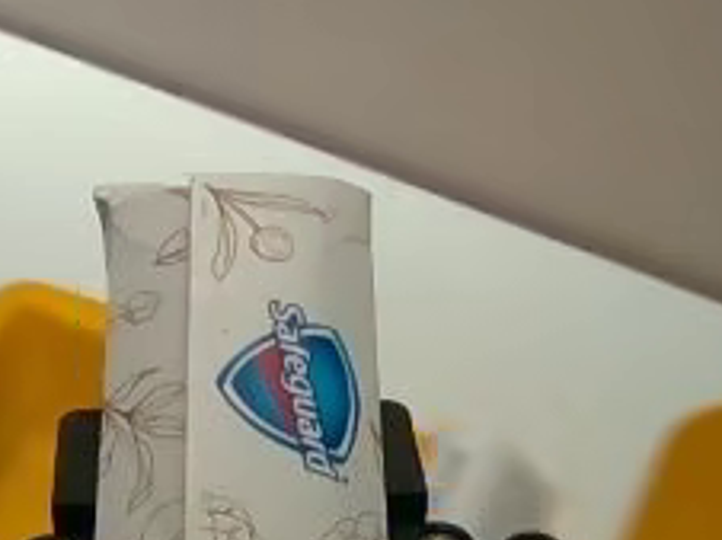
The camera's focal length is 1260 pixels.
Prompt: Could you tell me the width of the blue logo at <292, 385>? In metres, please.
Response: Around 0.016 m across.

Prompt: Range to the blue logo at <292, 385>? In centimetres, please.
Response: The blue logo at <292, 385> sits about 15.4 cm away.

